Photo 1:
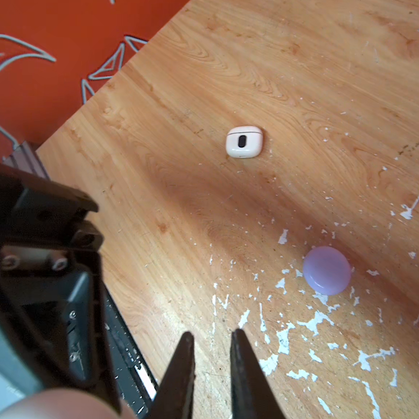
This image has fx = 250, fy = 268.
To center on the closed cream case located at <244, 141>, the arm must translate right.
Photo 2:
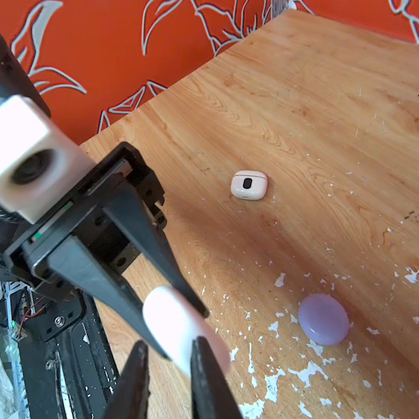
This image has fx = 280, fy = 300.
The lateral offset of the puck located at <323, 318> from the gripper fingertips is 17 cm right.
